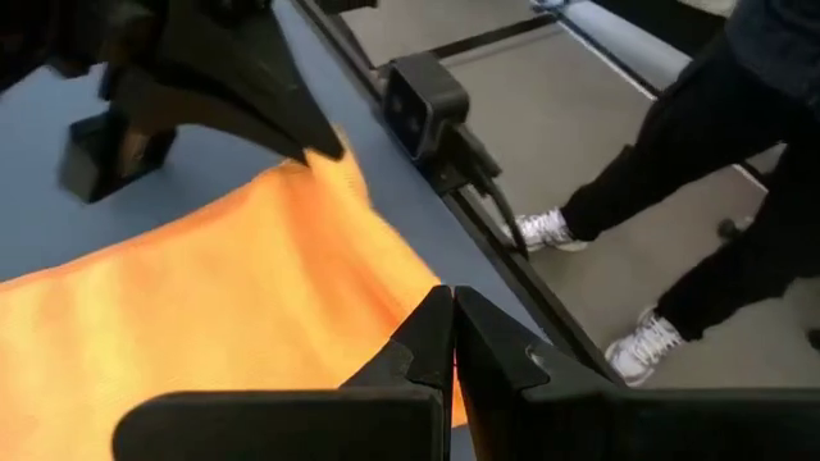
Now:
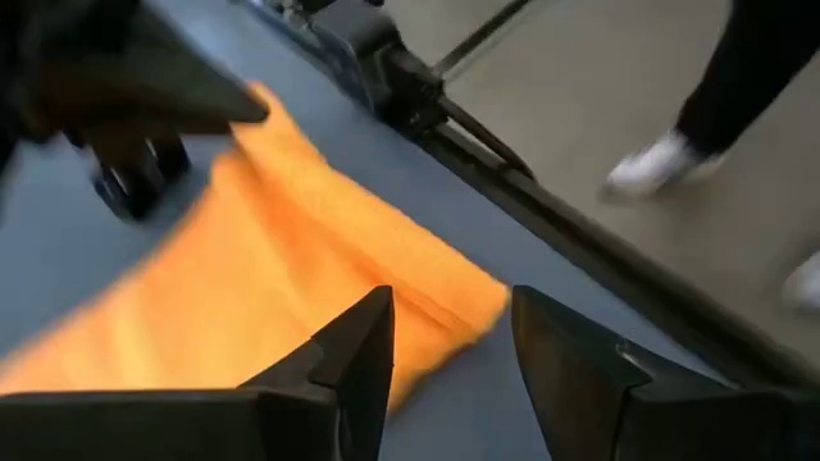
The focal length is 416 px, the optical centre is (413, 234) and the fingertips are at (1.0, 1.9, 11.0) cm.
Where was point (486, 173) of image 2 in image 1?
[497, 248]
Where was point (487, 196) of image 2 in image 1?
[496, 268]
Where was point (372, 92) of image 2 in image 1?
[424, 146]
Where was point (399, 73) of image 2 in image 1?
[453, 140]
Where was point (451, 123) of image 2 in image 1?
[472, 188]
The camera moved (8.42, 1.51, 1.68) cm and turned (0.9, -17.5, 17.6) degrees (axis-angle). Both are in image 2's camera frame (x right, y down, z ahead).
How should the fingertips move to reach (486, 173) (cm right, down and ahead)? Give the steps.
Match in image 1: (497, 248)
Lens distortion: small
Without the rotation = (497, 248) rotated by (-0.9, 17.5, -17.6) degrees = (642, 206)
Parallax in x = 642 - 486 = 156 px
Pixels from centre = 642 - 413 = 229 px
Depth = (focal length * move right - pixels from centre * move ahead) / parallax = (416 * 8.42 - 229 * 1.68) / 156 = (3502.72 - 384.72) / 156 = 3118 / 156 = 20.0 cm
Right of the camera = (x - centre x) * depth / focal length = (486 - 413) * 20.0 / 416 = 3.5 cm
Down from the camera = (y - centre y) * depth / focal length = (173 - 234) * 20.0 / 416 = -2.9 cm
Offset = (right, down, depth) - fingertips = (3.5, -2.9, 20.0) - (1.0, 1.9, 11.0) = (2.5, -4.8, 9.0) cm
Is that point where the fingertips would close? no
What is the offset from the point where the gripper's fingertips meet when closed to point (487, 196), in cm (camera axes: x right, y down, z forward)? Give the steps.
Match in image 1: (496, 268)
Lens distortion: small
Without the rotation = (496, 268) rotated by (-0.9, 17.5, -17.6) degrees = (648, 228)
Parallax in x = 648 - 487 = 161 px
Pixels from centre = 648 - 413 = 235 px
Depth = (focal length * move right - pixels from centre * move ahead) / parallax = (416 * 8.42 - 235 * 1.68) / 161 = (3502.72 - 394.8) / 161 = 3107.92 / 161 = 19.3 cm
Right of the camera = (x - centre x) * depth / focal length = (487 - 413) * 19.3 / 416 = 3.4 cm
Down from the camera = (y - centre y) * depth / focal length = (196 - 234) * 19.3 / 416 = -1.8 cm
Offset = (right, down, depth) - fingertips = (3.4, -1.8, 19.3) - (1.0, 1.9, 11.0) = (2.4, -3.7, 8.3) cm
Is that point where the fingertips would close? no
